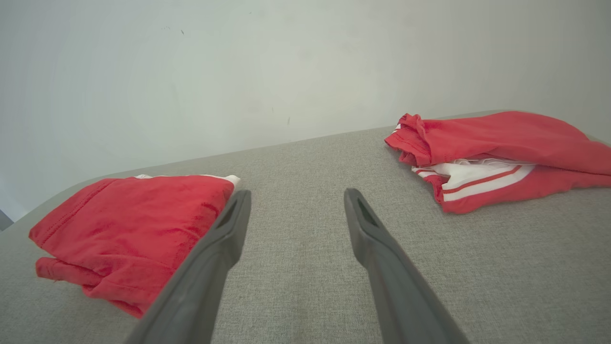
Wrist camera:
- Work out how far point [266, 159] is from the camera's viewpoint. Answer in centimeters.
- 39.5 cm
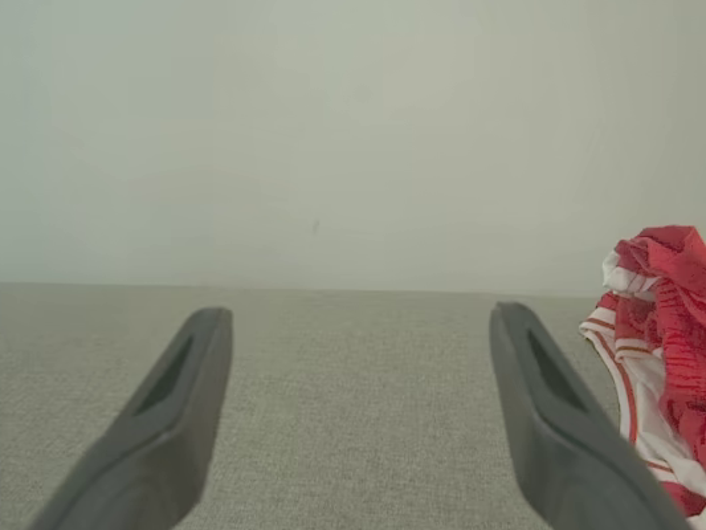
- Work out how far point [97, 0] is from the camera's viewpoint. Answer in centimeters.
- 59.6 cm
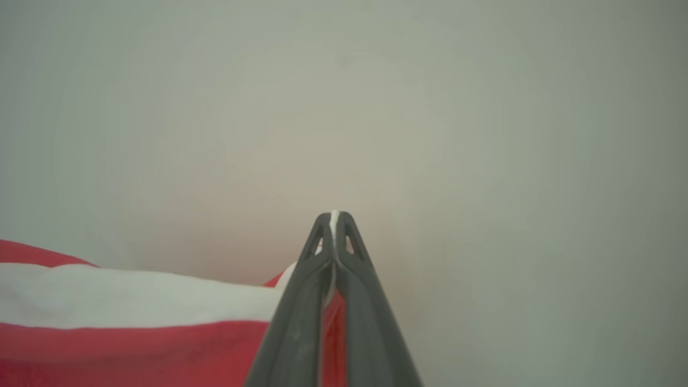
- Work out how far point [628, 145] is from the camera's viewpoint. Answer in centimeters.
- 16.5 cm
